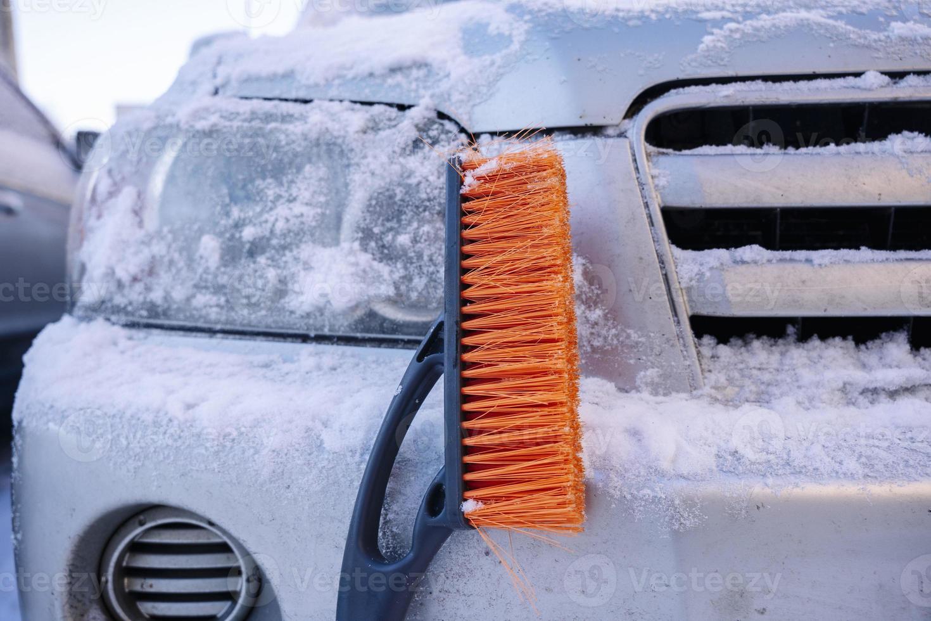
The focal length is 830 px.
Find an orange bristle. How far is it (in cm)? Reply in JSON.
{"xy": [518, 343], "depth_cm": 62.7}
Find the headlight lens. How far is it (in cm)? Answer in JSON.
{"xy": [268, 219], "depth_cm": 74.9}
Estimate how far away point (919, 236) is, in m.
0.71
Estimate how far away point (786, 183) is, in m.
0.68
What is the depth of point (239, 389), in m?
0.70
